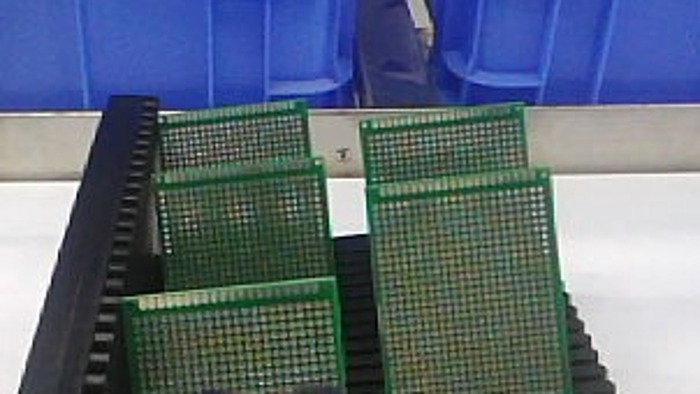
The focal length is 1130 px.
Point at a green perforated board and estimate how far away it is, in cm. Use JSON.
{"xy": [474, 325], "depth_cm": 37.0}
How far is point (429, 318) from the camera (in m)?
0.370
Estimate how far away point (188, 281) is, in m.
0.396
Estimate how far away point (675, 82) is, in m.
0.601
